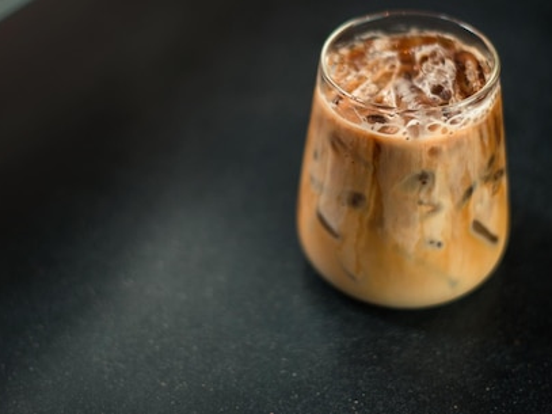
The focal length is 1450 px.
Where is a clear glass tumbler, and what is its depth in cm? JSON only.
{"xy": [406, 160], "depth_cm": 55.8}
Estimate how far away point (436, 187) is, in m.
0.564
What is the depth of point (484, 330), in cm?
59.2
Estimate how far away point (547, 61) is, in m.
0.736
